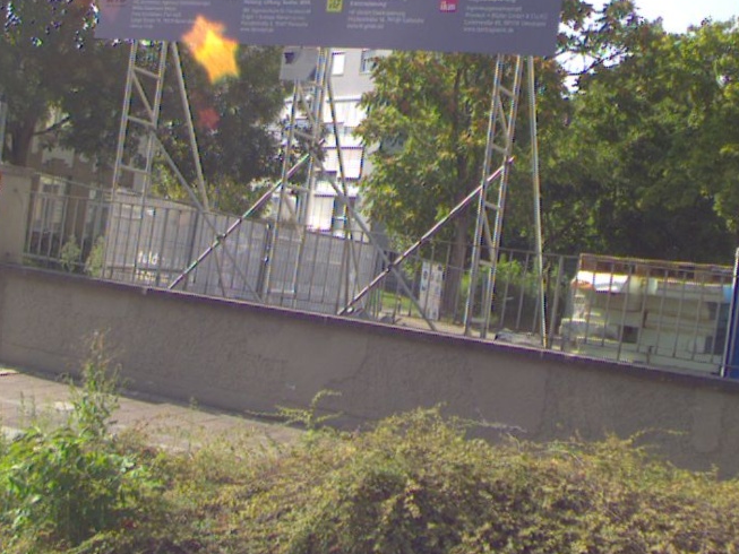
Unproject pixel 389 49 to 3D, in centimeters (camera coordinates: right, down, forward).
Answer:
(18, -201, 1023)

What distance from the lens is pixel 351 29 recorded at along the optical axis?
10389mm

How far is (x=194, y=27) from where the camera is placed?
1115 centimetres

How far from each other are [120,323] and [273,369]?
5.76 ft

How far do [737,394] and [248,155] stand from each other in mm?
20960

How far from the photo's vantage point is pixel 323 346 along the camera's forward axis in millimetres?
9750

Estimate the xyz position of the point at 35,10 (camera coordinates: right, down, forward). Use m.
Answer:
(-7.02, -5.39, 23.11)

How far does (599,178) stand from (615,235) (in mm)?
6715

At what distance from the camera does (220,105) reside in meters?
28.5

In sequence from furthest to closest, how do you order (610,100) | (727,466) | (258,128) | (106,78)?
(610,100), (258,128), (106,78), (727,466)

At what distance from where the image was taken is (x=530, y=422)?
29.2 feet

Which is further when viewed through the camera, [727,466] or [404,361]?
[404,361]

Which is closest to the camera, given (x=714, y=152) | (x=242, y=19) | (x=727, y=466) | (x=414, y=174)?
(x=727, y=466)

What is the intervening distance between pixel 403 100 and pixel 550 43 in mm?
26739

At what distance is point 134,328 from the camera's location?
1063cm

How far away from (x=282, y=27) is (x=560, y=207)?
33068 mm

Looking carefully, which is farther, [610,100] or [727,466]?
[610,100]

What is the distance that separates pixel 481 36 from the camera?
988cm

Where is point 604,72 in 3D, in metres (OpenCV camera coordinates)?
(7.79, -6.54, 37.50)

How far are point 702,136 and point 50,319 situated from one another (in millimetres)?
30905

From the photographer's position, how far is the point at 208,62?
24206mm

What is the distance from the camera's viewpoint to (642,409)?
8582 mm

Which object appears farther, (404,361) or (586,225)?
(586,225)
